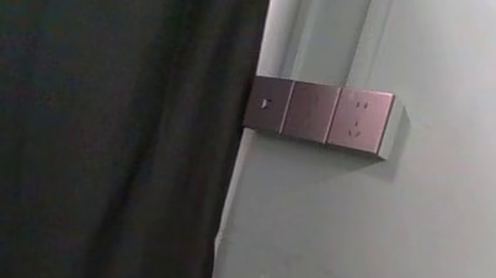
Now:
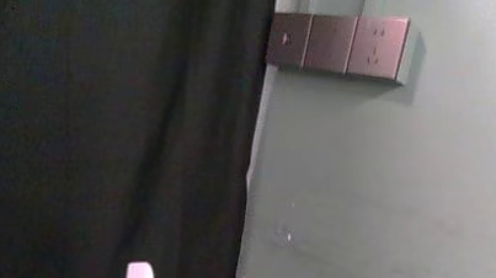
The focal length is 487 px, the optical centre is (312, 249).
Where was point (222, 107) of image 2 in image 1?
[193, 168]
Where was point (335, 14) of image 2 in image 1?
[318, 82]
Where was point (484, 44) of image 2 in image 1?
[471, 125]
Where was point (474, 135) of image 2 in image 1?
[458, 219]
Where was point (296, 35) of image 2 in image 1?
[276, 100]
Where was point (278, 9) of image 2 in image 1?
[260, 72]
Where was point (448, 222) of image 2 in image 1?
out of view
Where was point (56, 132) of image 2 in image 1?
[4, 185]
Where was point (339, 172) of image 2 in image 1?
[313, 246]
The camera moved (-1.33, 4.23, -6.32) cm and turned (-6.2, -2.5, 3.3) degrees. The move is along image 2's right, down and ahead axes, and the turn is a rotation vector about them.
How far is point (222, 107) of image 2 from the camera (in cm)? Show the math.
Same point in image 1: (193, 168)
Lens distortion: small
Corrected for the turn = (193, 168) rotated by (6.2, 2.5, -3.3) degrees = (207, 120)
Disparity in x = 207 − 222 = -15 px
Pixels from centre = 207 − 312 = -105 px
Depth = (focal length × move right − pixels from centre × move ahead) ÷ disparity = (487 × (-1.33) − (-105) × (-6.32)) ÷ (-15) = (-647.71 − 663.6) ÷ (-15) = -1311.31 ÷ (-15) = 87.4 cm
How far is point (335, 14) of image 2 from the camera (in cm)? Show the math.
Same point in image 1: (318, 82)
Lens distortion: small
Corrected for the turn = (318, 82) rotated by (6.2, 2.5, -3.3) degrees = (328, 20)
Disparity in x = 328 − 335 = -7 px, too small to triangulate
Depth by eye ≈ 81.4 cm
